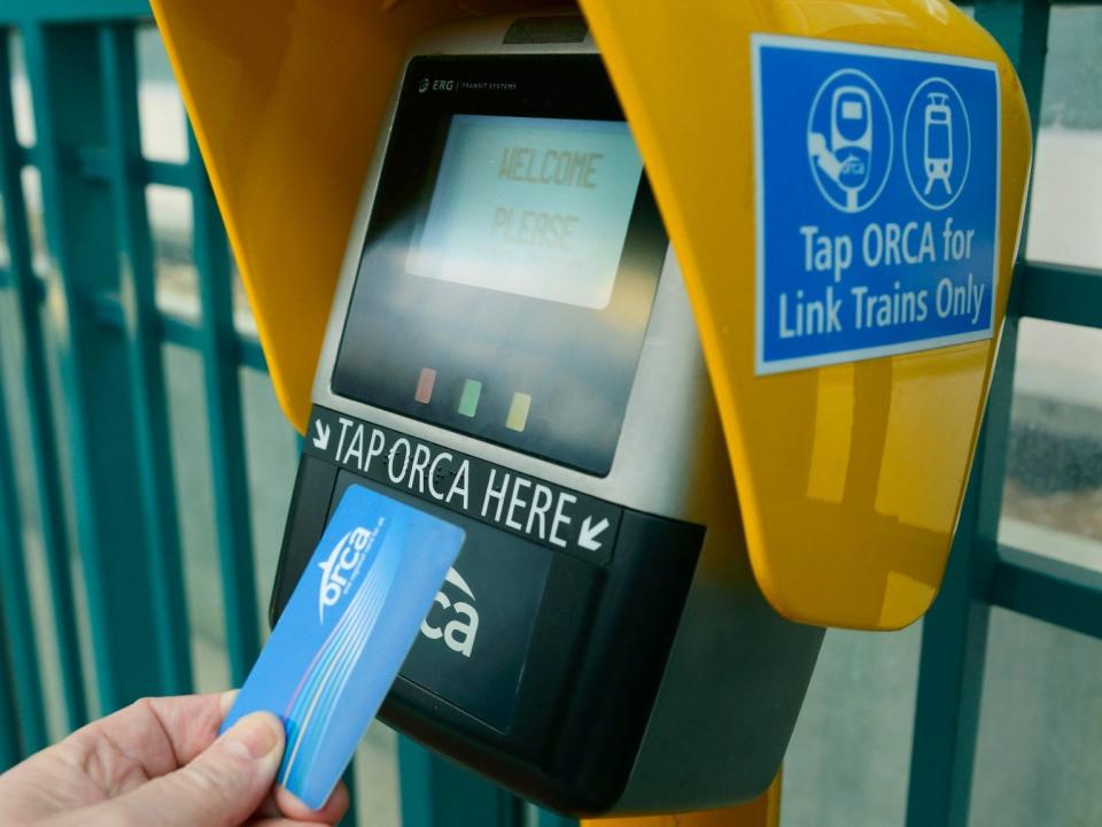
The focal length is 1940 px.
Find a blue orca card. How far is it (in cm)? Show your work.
Position in the image: (346, 634)
Edge pixels: (281, 783), (405, 505)
Apparent span = √((405 - 281)² + (783 - 505)²) = 304 px
Physical span ≈ 8.6 cm
Depth = focal length × physical span / apparent span = 1940 × 8.6 / 304 = 54.9 cm
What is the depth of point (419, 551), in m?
0.54
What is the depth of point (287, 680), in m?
0.56
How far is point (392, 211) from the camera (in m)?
0.60
